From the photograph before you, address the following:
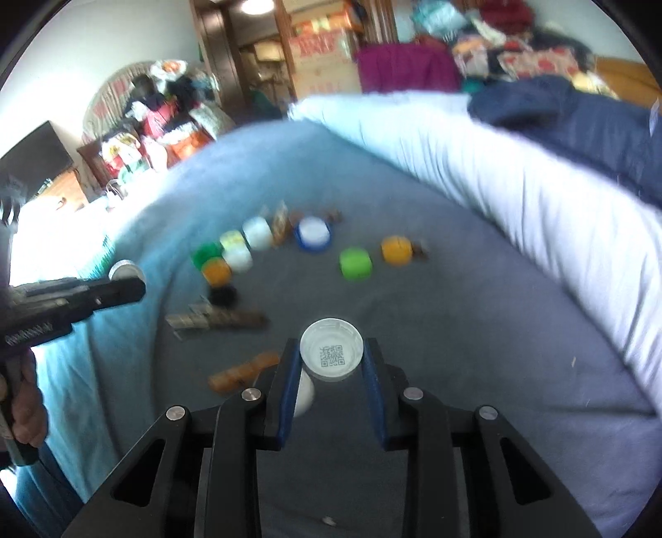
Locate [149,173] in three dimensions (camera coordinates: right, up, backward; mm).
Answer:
(-1253, 752, -1321)

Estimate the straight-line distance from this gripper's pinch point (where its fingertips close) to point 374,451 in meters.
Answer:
0.077

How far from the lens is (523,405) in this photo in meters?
0.129

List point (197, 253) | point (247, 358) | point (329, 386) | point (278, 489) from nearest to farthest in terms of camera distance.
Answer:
point (278, 489) → point (329, 386) → point (247, 358) → point (197, 253)

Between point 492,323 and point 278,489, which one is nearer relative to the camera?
point 278,489

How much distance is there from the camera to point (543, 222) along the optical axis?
19.0cm

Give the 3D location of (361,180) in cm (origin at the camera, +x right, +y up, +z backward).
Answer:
(5.4, 17.6, -41.7)

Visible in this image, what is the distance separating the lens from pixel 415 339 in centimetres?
19.3

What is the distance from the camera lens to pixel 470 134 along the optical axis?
265 millimetres

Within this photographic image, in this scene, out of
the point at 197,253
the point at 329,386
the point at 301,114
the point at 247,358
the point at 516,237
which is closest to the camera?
the point at 329,386

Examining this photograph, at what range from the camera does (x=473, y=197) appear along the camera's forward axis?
0.927ft

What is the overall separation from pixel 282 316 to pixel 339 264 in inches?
3.33

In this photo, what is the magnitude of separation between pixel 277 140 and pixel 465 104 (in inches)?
26.04

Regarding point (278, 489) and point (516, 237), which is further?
point (516, 237)

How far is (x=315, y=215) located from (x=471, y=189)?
0.217 m

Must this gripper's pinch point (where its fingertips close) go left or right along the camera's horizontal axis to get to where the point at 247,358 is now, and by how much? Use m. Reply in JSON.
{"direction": "left", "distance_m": 0.071}

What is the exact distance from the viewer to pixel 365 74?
1152mm

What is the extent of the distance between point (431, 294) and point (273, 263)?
17.3 cm

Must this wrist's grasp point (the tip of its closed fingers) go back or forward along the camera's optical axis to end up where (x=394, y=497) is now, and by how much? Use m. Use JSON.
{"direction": "back", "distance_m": 0.019}

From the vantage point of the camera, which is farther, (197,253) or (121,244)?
(121,244)

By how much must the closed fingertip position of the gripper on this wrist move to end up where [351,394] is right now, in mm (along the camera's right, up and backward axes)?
(13, -43, -40)

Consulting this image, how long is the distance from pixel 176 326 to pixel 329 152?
1.658ft

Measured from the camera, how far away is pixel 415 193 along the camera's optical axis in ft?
1.185

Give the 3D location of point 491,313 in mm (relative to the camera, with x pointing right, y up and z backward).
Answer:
(142, -28, -193)

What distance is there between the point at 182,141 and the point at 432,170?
1846mm

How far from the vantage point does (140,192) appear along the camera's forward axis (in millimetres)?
719

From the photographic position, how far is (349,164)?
1.565 ft
